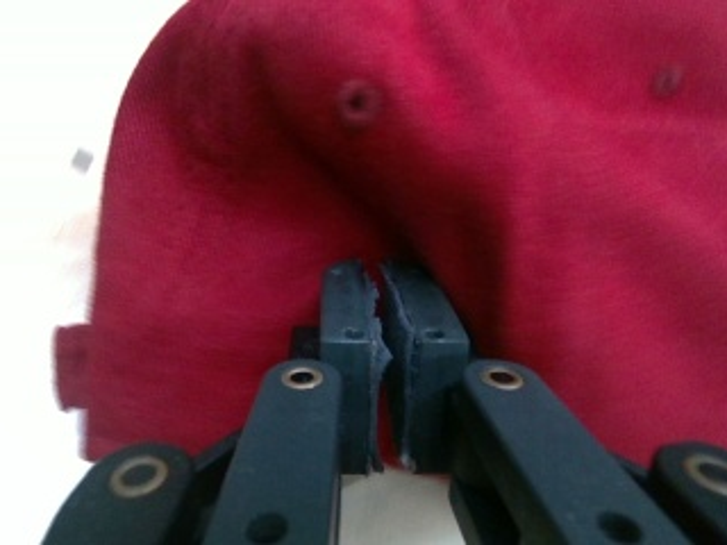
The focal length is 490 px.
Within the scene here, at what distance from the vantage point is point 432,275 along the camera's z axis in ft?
0.32

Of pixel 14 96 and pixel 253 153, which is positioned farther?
pixel 14 96

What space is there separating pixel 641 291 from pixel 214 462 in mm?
82

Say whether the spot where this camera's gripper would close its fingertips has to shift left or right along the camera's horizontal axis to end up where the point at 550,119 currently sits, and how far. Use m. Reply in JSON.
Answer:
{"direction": "right", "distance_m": 0.033}

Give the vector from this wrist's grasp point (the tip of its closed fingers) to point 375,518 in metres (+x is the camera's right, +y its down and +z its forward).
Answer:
(0.003, 0.056, 0.014)

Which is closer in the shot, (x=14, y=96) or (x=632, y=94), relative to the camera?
(x=632, y=94)

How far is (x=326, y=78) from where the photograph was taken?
78 mm

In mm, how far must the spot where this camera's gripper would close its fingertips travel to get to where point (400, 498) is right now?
56

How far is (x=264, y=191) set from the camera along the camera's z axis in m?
0.10

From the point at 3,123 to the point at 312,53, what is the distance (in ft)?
0.45

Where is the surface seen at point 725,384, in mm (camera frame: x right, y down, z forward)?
(73, 23, 105)

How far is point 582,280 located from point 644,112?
45 millimetres

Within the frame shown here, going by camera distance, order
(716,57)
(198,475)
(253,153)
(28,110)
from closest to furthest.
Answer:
(198,475), (253,153), (716,57), (28,110)

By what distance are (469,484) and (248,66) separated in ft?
0.25

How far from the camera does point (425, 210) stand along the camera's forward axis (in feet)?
0.29

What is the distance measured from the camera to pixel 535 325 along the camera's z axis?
90 mm

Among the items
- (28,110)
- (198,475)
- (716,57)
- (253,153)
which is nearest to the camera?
(198,475)

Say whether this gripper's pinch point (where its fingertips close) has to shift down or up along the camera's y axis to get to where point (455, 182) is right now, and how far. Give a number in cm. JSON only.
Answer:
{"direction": "up", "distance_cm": 2.3}

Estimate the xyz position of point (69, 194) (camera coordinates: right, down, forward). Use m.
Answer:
(-0.093, -0.025, 0.148)

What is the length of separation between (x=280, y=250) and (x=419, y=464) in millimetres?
51

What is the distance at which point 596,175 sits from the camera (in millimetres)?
93

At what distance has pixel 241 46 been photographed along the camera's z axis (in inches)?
3.19

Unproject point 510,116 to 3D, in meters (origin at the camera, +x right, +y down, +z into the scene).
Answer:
(0.025, -0.026, 0.086)

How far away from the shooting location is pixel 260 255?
4.14 inches

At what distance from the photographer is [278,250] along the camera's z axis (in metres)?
0.11

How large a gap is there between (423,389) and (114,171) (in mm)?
73

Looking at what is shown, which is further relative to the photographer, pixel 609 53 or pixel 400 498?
pixel 400 498
